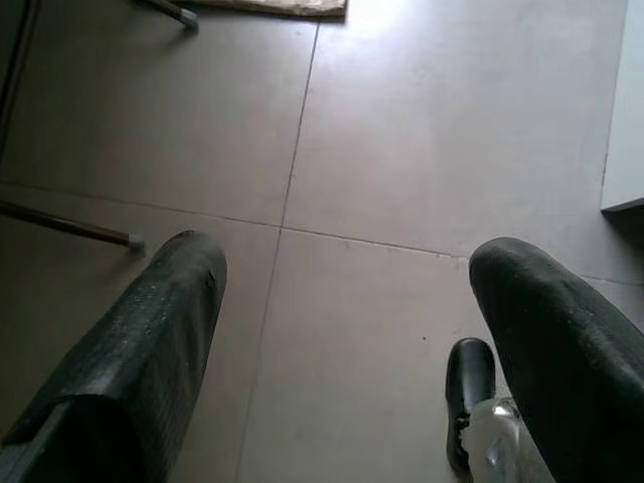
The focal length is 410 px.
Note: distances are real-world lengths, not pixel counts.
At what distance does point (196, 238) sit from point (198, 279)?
0.020m

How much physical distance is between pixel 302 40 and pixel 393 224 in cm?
35.8

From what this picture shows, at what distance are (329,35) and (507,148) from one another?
1.161ft

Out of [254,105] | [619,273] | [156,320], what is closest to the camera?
[156,320]

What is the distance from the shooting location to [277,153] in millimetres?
696

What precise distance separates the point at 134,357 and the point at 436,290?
24.43 inches

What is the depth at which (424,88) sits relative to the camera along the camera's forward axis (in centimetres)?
66.9

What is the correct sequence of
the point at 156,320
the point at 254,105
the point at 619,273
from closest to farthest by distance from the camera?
the point at 156,320 < the point at 619,273 < the point at 254,105

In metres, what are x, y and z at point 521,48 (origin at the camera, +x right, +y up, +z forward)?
(0.318, 0.309, 0.654)

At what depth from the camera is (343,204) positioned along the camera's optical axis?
2.204 ft

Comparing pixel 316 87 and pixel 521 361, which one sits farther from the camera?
pixel 316 87

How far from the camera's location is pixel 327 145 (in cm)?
68.3

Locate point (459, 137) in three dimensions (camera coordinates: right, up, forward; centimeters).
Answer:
(21.6, 16.5, 65.6)

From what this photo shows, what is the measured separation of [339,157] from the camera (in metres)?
0.679

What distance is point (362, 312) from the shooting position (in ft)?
2.137

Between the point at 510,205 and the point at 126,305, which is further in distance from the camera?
the point at 510,205

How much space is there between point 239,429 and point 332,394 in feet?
0.536

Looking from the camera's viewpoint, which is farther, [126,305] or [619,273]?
[619,273]

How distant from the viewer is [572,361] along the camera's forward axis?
0.210 feet

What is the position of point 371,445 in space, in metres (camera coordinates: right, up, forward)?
(0.071, -0.320, 0.625)

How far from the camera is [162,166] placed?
0.749 m

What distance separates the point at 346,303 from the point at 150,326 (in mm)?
604

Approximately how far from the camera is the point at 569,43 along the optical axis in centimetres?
64.5
